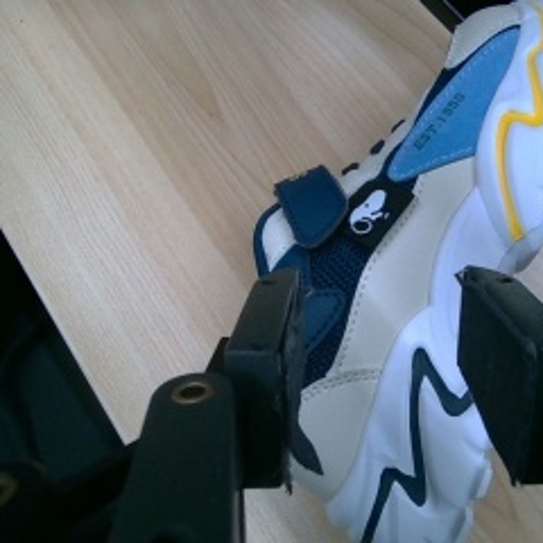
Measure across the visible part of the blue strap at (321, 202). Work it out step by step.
Real size ~ 2.1 cm
Opposite edges: (289, 219), (343, 191)
Apparent size = sqrt((343 - 289)**2 + (219 - 191)**2) = 61 px
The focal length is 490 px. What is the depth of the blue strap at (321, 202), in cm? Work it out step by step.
Distance = focal length * real size / apparent size = 490 * 2.1 / 61 = 16.9 cm
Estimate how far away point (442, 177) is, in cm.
15.8
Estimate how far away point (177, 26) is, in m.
0.274
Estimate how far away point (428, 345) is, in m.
0.148
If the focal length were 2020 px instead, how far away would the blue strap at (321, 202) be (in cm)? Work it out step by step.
Distance = focal length * real size / apparent size = 2020 * 2.1 / 61 = 69.5 cm
